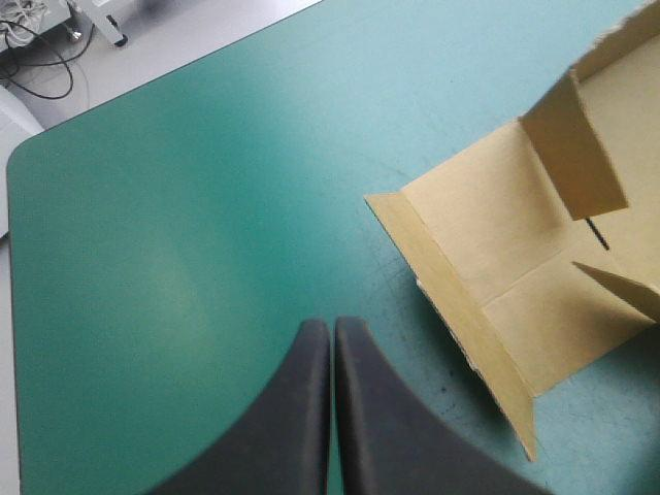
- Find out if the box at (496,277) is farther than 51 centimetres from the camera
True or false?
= False.
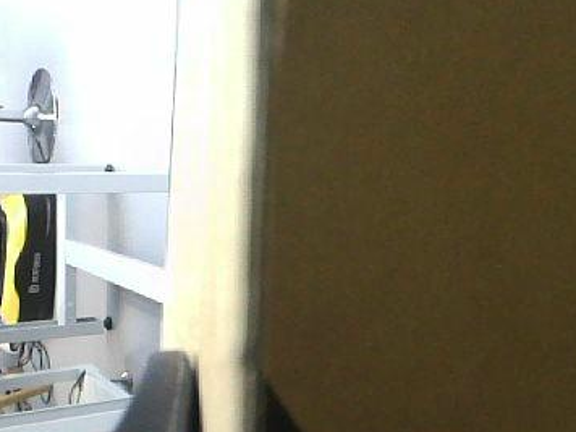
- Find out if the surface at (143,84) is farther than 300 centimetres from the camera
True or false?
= False.
